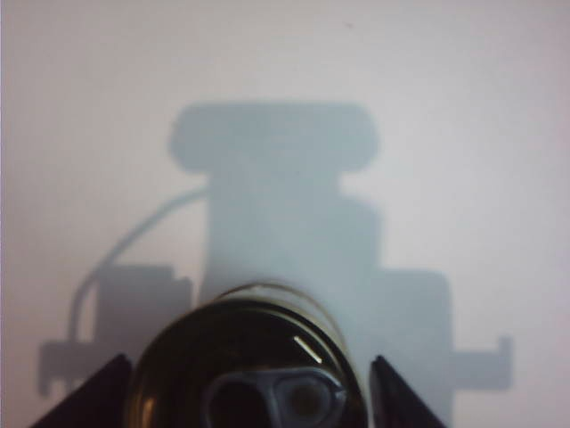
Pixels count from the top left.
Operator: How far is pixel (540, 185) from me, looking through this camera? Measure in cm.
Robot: 16.0 centimetres
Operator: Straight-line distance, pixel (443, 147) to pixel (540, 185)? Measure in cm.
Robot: 4.0 centimetres
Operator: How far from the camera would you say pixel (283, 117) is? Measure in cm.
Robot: 16.8 centimetres
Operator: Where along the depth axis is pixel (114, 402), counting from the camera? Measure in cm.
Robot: 8.8 centimetres
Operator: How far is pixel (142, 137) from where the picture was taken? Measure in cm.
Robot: 17.0 centimetres
